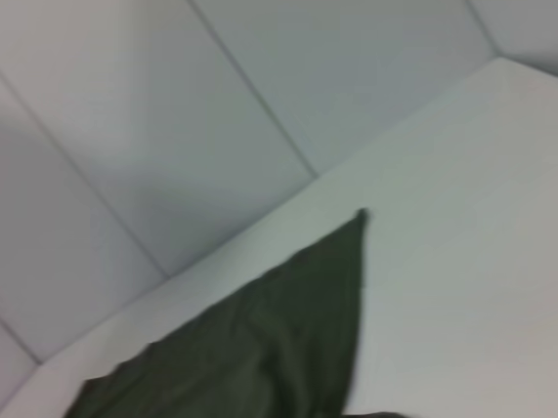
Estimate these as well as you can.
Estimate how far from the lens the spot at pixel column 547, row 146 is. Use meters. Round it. 0.61 m.
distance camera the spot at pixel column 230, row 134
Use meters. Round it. 1.14 m.
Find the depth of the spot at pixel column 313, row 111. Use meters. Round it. 1.10 m.
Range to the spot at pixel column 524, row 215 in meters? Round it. 0.52 m.
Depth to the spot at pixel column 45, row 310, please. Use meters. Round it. 1.33 m.
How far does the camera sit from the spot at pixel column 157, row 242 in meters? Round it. 1.23 m.
